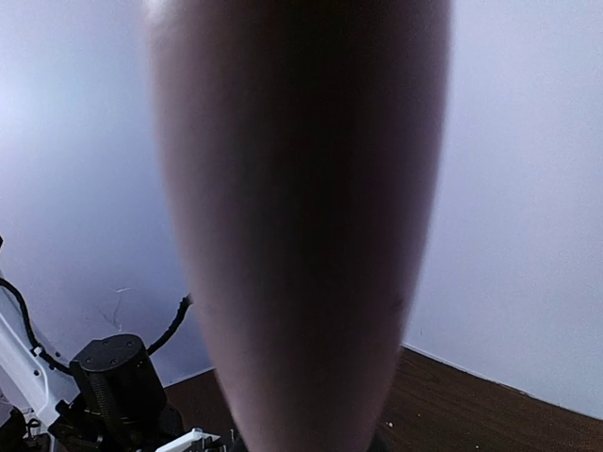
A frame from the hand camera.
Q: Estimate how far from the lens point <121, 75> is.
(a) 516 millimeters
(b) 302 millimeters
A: a
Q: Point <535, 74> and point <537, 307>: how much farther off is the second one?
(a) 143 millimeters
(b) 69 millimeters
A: b
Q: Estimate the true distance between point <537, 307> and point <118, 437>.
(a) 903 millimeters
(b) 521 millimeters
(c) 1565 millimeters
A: b
